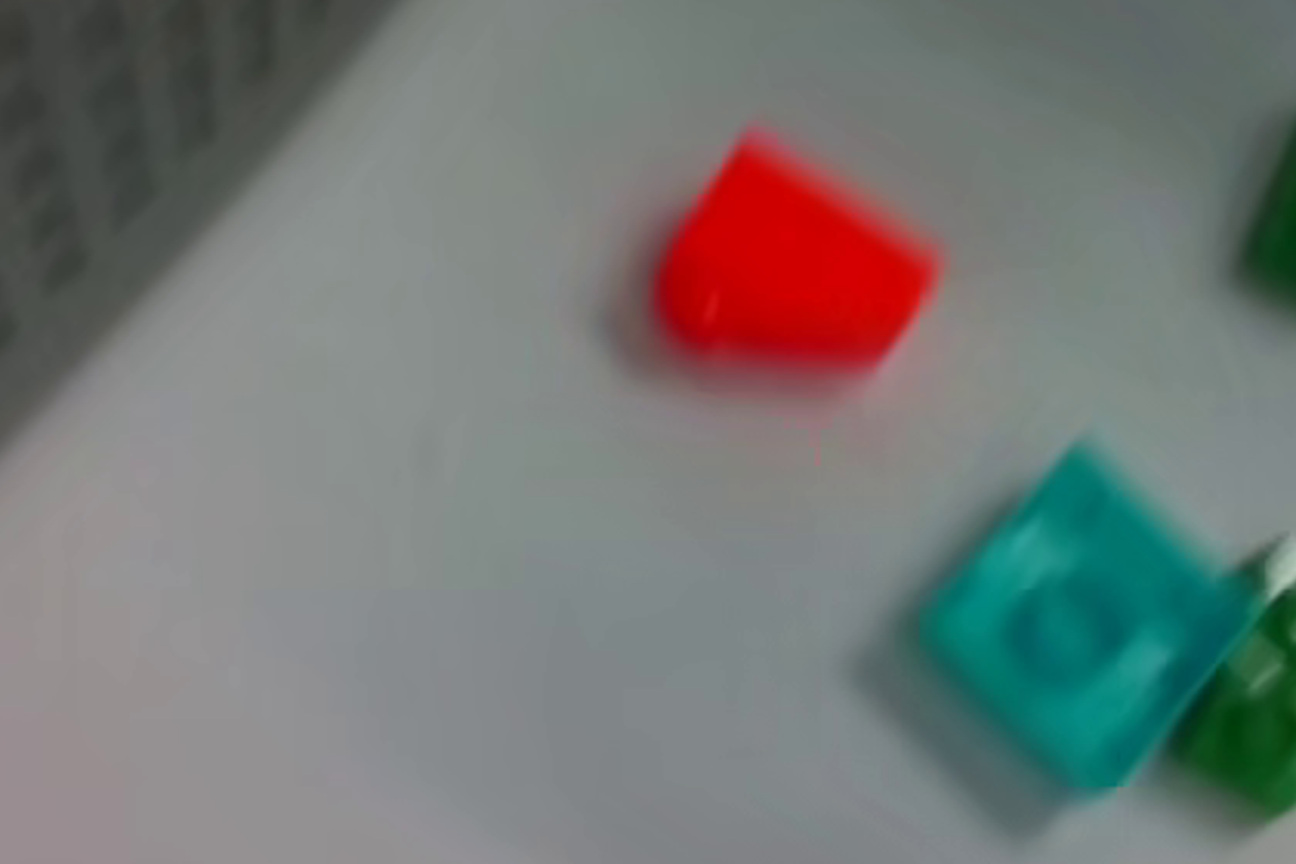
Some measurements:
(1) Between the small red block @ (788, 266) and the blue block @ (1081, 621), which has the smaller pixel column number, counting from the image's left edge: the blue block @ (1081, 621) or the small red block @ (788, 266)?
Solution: the small red block
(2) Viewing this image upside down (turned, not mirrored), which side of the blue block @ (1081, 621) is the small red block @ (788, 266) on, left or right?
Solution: right
